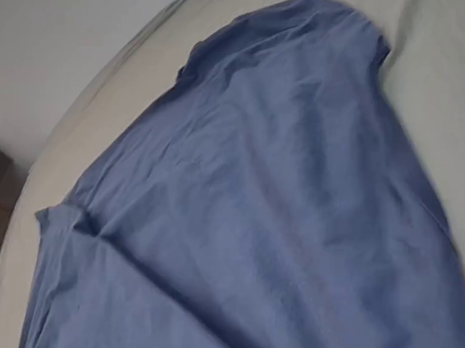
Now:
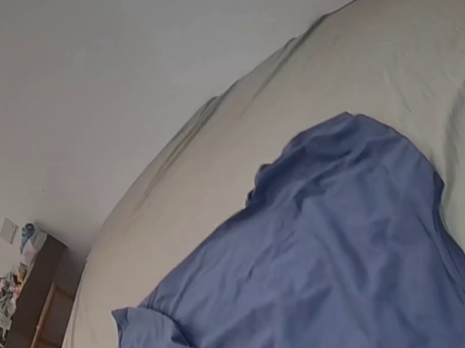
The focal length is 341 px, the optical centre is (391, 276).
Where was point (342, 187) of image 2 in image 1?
[278, 56]
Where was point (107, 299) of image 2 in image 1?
[35, 204]
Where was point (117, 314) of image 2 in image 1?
[39, 216]
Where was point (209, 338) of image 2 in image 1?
[109, 223]
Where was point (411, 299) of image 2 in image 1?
[326, 163]
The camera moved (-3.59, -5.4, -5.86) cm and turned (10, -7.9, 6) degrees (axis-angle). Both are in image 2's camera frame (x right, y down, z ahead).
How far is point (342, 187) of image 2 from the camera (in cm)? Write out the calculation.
In image 1: (278, 56)
Lens distortion: too large to triangulate
Depth by eye ≈ 41.6 cm
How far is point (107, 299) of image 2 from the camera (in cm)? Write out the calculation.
In image 1: (35, 204)
Lens distortion: too large to triangulate
Depth by eye ≈ 75.4 cm
